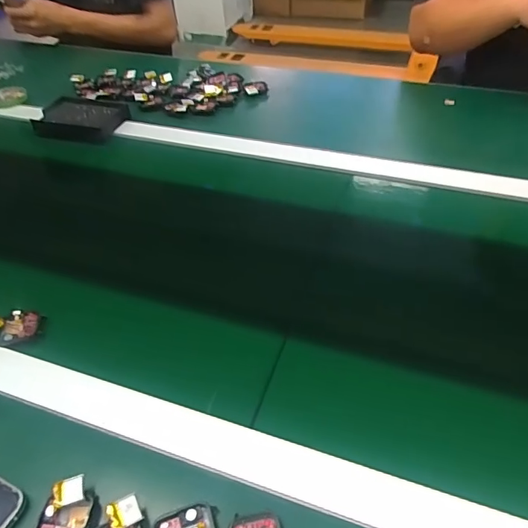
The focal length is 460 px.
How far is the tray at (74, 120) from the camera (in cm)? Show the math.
Edge pixels: (43, 109), (128, 119)
Physical size: about 14.5 cm
Apparent size = sqrt((128 - 43)^2 + (119 - 109)^2) = 86 px
Depth = focal length * physical size / apparent size = 460 * 14.5 / 86 = 77.6 cm
